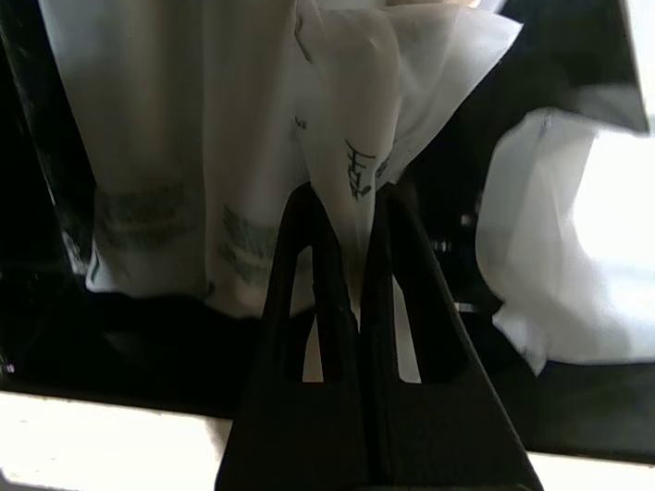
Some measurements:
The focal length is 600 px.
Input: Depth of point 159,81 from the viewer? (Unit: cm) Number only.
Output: 12.5
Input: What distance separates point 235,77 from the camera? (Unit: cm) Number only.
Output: 11.9
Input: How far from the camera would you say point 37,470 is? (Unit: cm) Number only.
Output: 27.3
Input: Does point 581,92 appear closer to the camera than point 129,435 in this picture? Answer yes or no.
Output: yes
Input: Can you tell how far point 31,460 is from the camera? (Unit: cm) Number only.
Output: 26.8
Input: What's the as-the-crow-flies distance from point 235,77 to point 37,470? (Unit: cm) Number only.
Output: 23.8
